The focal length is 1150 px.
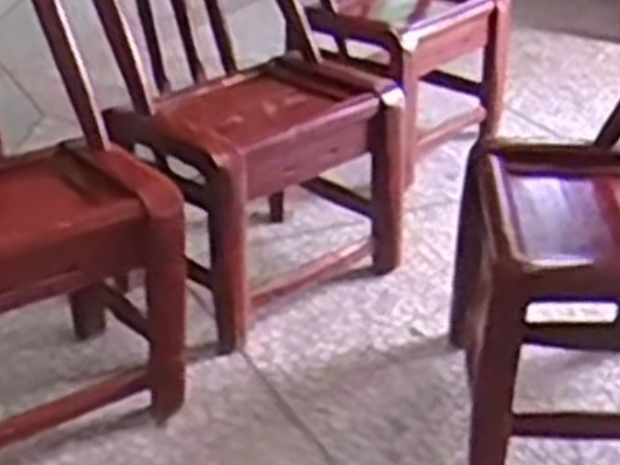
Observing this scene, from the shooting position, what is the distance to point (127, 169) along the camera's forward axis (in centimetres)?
153.6

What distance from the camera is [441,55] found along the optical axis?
99.81 inches

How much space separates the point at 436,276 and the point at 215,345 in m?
0.435

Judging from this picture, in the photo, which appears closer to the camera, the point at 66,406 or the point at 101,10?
the point at 66,406

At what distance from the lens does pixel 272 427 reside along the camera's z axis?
1.558 metres

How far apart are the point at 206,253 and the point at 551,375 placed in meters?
0.531

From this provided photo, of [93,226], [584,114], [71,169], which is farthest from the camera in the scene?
[584,114]

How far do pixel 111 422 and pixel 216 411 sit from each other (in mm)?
140

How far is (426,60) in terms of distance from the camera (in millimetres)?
2573

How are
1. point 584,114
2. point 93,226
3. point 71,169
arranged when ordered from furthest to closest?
point 584,114, point 71,169, point 93,226

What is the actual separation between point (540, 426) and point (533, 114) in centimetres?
154.4

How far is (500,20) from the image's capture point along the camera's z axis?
2.611 meters

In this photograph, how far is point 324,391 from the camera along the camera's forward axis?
64.52 inches

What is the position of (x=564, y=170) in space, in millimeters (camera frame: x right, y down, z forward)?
(359, -87, 1606)

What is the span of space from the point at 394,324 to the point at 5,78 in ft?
4.583

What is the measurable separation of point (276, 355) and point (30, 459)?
0.395m

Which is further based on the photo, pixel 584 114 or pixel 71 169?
pixel 584 114

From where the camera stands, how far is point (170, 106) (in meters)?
1.746

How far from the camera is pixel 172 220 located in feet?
4.828

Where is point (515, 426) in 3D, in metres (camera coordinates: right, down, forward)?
(0.242, 0.227, 1.364)

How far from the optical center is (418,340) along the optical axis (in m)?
1.770

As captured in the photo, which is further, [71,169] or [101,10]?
[101,10]

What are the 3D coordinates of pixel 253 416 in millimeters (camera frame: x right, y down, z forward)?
(-77, 248, 1582)
